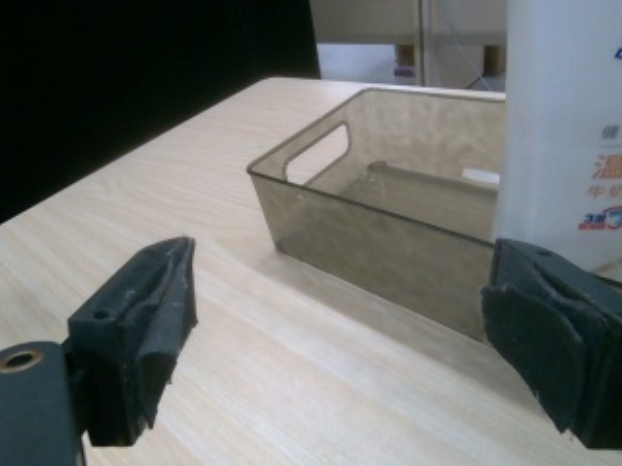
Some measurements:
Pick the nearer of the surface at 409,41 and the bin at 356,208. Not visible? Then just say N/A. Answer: The bin at 356,208
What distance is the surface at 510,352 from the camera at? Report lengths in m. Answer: 0.091 m
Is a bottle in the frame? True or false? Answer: True
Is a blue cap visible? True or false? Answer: False
